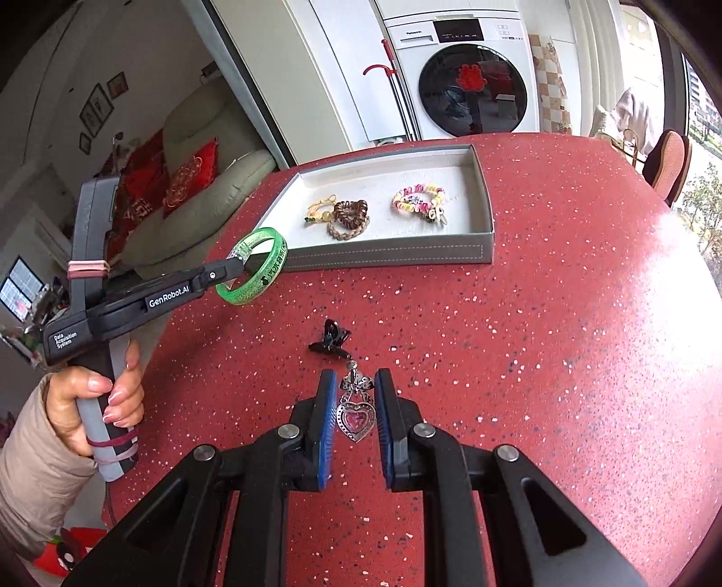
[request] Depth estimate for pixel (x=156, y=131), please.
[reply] Approximately 1.636 m.
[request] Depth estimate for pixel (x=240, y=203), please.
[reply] Approximately 0.936 m.
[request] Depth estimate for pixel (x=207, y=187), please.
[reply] Approximately 1.051 m.
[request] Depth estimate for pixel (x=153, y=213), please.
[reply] Approximately 1.285 m.
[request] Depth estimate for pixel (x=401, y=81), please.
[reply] Approximately 0.792 m.
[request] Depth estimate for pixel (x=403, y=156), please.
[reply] Approximately 0.366 m.
